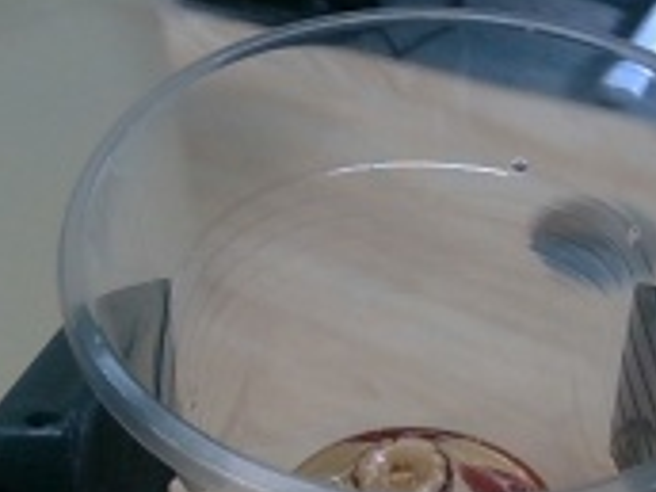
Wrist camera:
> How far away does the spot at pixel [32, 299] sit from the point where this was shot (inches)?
approximately 9.4 inches
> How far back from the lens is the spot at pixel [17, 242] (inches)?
approximately 8.8 inches
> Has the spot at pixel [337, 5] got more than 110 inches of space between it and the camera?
no
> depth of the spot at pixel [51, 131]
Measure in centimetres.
approximately 21.1 centimetres
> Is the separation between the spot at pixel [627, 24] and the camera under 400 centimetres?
yes
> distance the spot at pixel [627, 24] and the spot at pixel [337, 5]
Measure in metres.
approximately 0.577 metres
